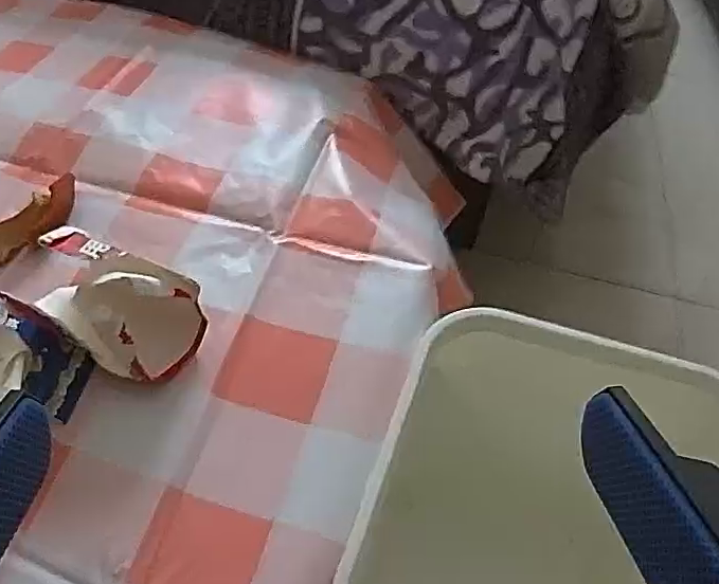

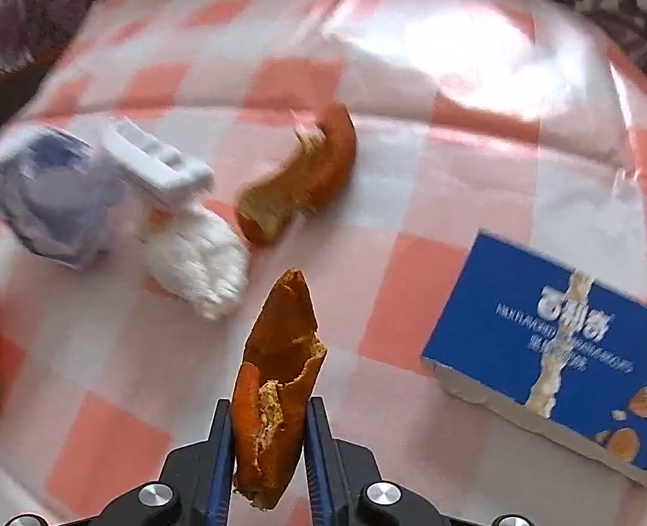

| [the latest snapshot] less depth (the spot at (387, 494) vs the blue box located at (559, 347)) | The spot at (387, 494) |
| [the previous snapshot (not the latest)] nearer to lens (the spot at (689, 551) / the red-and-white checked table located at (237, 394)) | The spot at (689, 551) |
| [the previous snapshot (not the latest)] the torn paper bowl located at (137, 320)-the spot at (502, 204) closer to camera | The torn paper bowl located at (137, 320) |
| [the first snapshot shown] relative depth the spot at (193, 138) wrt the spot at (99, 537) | 18.1 cm |
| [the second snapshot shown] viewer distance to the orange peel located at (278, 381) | 11.3 cm |
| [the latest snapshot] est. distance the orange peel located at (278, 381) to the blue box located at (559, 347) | 9.2 cm |
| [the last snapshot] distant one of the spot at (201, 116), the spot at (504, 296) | The spot at (201, 116) |
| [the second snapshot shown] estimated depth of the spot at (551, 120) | 19.4 cm |
